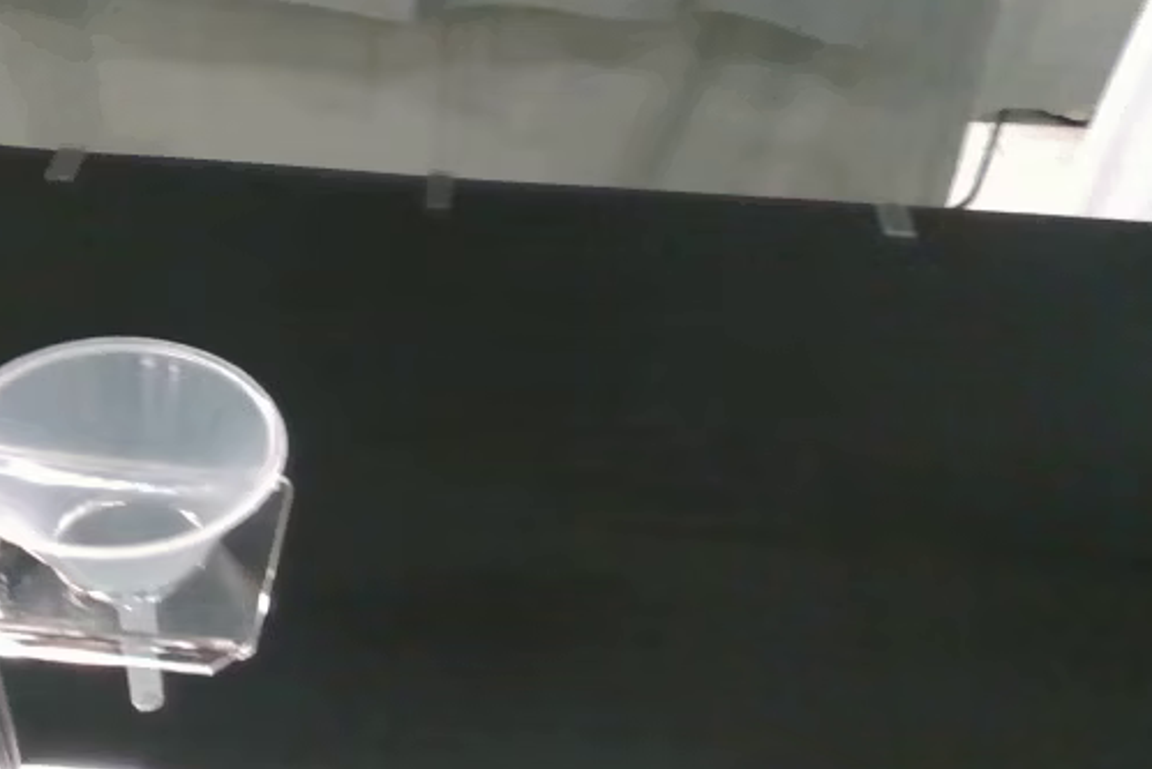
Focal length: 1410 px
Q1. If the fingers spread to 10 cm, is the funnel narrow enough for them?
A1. yes

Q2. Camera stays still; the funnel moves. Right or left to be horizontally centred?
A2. right

